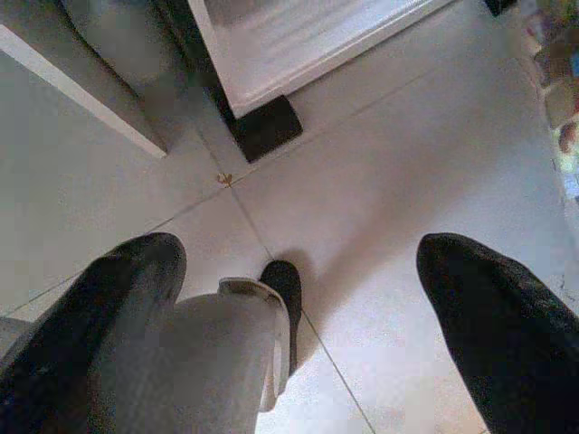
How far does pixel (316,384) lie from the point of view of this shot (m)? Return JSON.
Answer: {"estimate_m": 0.591}
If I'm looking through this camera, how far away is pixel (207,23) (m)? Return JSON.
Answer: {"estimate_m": 0.330}
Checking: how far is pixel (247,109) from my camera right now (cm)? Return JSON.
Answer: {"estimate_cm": 54.6}
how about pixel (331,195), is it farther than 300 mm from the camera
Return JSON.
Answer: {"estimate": true}
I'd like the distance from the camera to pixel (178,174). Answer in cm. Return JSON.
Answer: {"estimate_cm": 60.3}
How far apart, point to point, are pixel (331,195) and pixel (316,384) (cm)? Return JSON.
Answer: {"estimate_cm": 30.7}
